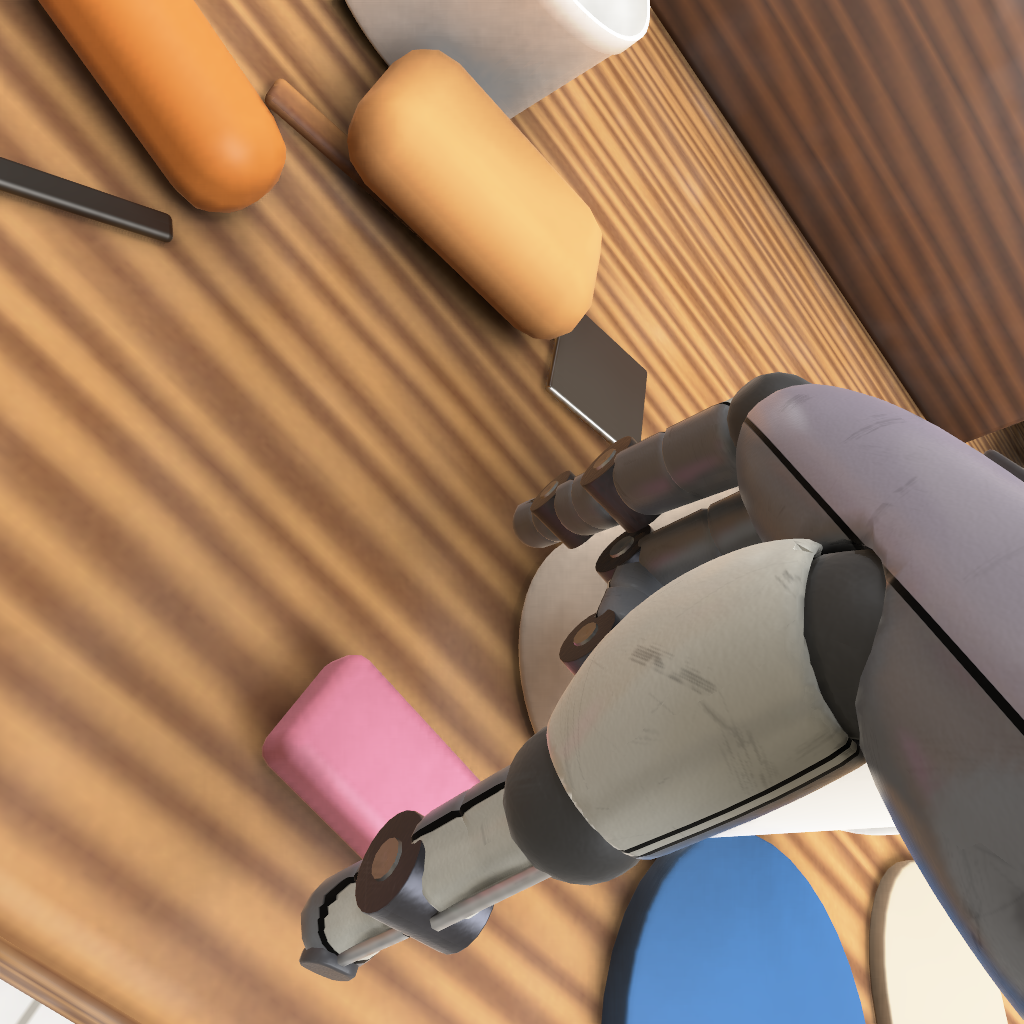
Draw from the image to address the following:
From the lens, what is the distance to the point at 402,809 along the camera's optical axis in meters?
0.15

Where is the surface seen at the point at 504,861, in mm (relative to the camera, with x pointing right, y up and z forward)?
(-1, -43, 99)

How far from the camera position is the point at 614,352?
0.29m

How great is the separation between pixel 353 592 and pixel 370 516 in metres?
0.02

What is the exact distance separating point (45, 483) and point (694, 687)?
4.75 inches

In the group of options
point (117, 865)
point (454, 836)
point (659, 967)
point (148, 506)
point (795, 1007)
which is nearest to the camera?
point (454, 836)

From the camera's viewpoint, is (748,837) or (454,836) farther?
(748,837)

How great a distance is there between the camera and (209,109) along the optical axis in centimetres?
16.7

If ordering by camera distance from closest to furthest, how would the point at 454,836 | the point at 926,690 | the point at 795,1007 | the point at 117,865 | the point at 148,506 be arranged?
the point at 926,690, the point at 454,836, the point at 117,865, the point at 148,506, the point at 795,1007

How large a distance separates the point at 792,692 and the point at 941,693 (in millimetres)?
14

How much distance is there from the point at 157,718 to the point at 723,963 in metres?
0.16

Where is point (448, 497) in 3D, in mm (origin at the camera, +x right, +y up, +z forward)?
(-17, 4, 211)

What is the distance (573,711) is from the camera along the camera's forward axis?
0.296ft

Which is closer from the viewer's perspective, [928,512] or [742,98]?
[928,512]

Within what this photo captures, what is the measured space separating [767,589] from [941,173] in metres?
0.47

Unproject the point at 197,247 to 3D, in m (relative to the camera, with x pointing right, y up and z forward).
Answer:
(-0.071, 0.060, 0.183)

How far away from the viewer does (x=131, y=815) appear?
0.441 ft

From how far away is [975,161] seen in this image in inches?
17.50

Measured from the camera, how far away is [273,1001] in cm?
14.0

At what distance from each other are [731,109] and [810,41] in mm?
51

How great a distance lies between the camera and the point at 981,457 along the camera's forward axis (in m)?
0.09

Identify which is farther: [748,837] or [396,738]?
[748,837]

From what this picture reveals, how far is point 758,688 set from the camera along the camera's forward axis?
76 millimetres
